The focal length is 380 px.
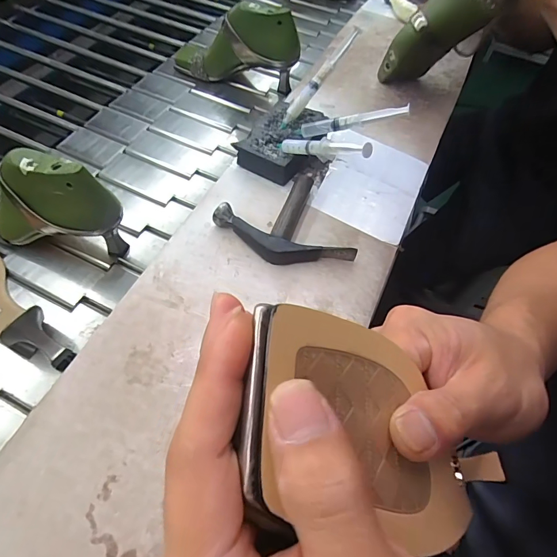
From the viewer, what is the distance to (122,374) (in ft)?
1.20

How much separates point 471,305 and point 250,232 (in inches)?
36.91

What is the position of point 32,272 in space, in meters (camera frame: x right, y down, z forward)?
(-0.310, -0.008, 0.485)

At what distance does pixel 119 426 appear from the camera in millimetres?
340

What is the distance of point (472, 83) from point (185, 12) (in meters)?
0.82

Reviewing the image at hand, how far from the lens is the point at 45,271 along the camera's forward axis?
48.5 cm

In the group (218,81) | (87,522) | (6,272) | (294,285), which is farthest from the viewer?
(218,81)

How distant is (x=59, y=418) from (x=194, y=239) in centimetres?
22.8

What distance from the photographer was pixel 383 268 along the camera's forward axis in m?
0.46

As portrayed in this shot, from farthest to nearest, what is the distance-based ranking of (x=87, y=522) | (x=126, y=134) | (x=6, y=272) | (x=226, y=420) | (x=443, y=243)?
1. (x=443, y=243)
2. (x=126, y=134)
3. (x=6, y=272)
4. (x=87, y=522)
5. (x=226, y=420)

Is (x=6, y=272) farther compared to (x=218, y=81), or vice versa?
(x=218, y=81)

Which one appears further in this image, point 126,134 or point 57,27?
point 57,27

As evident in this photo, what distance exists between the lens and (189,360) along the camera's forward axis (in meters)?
0.38

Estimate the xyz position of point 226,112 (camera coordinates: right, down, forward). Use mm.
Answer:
(-94, -301, 696)

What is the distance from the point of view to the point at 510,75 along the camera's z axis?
3.538ft

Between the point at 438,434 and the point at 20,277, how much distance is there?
1.675 ft

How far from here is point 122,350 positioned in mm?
380

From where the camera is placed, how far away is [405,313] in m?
0.21

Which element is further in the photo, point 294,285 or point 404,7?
point 404,7

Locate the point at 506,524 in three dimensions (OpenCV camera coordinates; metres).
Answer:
(0.166, 0.179, 0.280)

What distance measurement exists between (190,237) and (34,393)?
0.770 ft

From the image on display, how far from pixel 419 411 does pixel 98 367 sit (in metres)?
0.31

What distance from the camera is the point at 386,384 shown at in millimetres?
166
